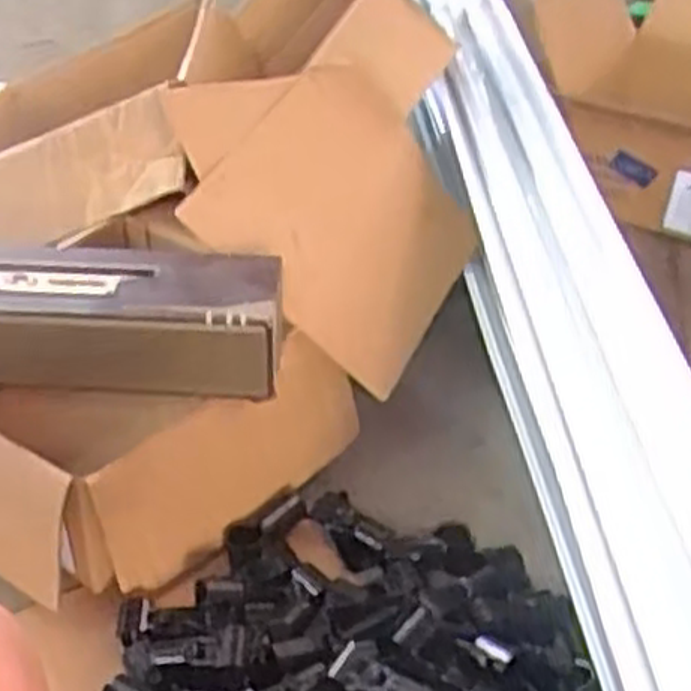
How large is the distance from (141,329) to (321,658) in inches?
11.74

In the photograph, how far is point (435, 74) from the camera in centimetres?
126.6

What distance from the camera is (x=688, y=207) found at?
54.83 inches

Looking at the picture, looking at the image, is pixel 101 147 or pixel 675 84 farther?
pixel 675 84

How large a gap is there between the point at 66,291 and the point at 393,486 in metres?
0.351

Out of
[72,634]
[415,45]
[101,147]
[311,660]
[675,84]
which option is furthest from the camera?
[675,84]

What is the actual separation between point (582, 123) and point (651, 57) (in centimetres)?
27.0

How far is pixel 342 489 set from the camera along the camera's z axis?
3.199ft

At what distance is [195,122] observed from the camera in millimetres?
1066

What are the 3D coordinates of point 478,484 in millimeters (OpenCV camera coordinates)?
(122, 128, 975)

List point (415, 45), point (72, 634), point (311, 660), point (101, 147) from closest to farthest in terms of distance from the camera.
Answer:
point (311, 660)
point (72, 634)
point (101, 147)
point (415, 45)

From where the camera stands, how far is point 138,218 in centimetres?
110.8

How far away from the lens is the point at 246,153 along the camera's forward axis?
1.096 m

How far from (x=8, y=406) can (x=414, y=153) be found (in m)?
0.594

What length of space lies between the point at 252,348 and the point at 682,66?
1071 millimetres

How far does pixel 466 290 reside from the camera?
113.3cm

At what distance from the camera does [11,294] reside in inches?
34.11

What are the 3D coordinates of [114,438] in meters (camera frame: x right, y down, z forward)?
(-0.222, 0.090, 0.987)

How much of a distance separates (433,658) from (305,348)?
0.316 metres

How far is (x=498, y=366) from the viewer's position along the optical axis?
3.499 feet

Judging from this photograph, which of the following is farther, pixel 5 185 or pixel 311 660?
pixel 5 185

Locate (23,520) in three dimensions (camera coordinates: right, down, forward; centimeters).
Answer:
(-27.7, 15.1, 87.5)

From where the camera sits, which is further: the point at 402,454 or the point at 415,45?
the point at 415,45
